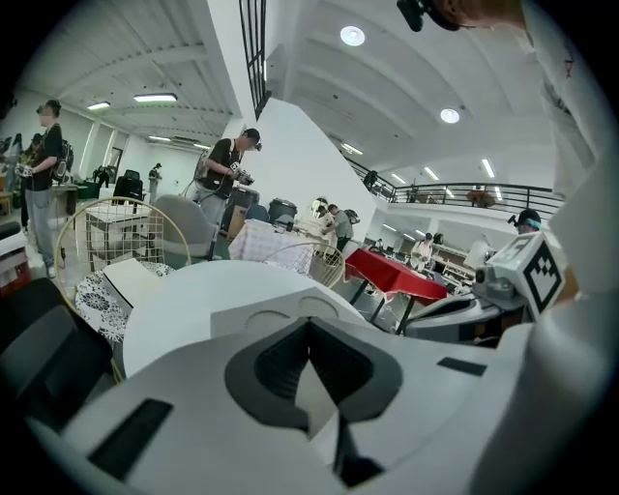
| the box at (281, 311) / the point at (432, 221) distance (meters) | 5.44 |
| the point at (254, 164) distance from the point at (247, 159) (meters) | 0.24 |
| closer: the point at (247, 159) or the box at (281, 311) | box at (281, 311) |
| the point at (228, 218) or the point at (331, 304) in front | point at (331, 304) |
